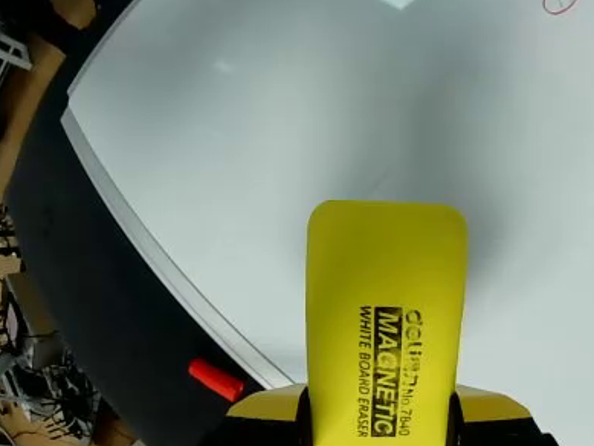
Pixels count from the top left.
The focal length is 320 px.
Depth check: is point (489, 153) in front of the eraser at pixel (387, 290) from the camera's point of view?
No.
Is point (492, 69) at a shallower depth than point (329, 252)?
No.
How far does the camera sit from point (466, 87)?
0.158 m.
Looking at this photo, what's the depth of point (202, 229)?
0.201 m.
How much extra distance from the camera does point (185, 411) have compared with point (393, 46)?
0.038 m.
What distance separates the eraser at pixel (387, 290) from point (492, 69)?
0.162 m.
